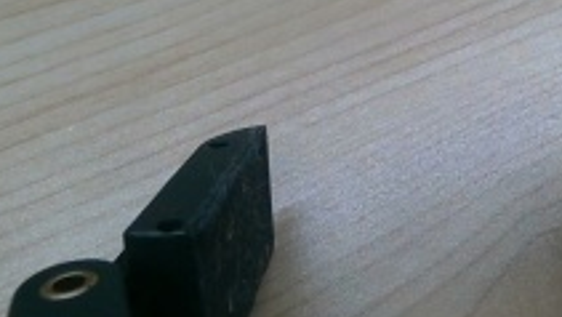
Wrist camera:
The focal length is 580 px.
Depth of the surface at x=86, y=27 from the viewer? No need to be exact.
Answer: 0.14 m
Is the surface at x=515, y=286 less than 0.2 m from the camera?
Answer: yes
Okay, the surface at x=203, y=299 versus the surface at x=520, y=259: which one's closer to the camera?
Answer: the surface at x=203, y=299
